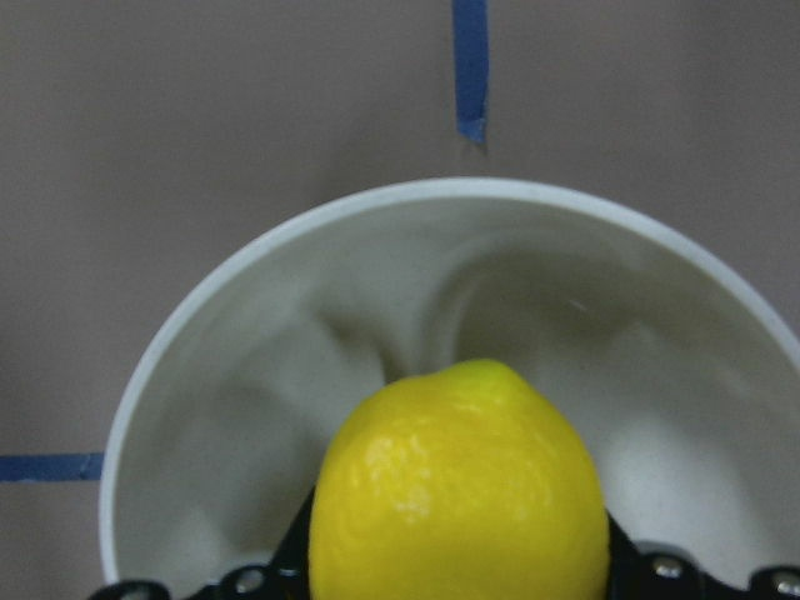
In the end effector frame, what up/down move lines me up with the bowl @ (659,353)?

Up 39 mm.

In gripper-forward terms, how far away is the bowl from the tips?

Approximately 21 mm.

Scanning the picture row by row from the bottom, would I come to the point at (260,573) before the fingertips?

Yes.

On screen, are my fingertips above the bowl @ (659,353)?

No.

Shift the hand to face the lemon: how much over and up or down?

Right 0 mm, then up 23 mm.

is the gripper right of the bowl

No.

